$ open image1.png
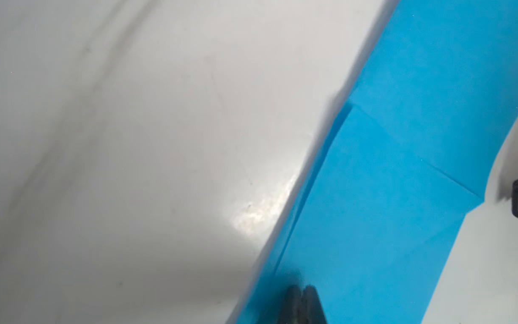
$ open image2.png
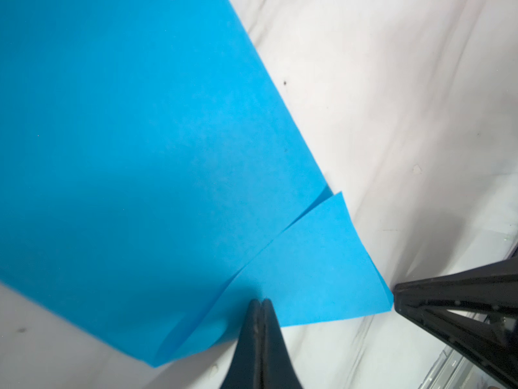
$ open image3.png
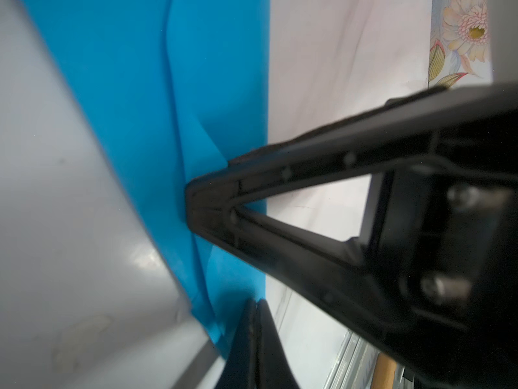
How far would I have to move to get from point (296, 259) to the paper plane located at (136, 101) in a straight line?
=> around 59mm
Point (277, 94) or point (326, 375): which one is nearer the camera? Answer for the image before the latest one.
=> point (277, 94)
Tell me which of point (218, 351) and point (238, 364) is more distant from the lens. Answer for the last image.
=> point (218, 351)
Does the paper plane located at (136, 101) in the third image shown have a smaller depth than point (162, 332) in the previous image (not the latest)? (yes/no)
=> yes
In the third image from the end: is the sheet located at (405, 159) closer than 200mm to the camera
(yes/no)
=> yes
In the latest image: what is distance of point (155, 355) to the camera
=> around 71mm
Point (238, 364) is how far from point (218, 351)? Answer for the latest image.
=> around 33mm
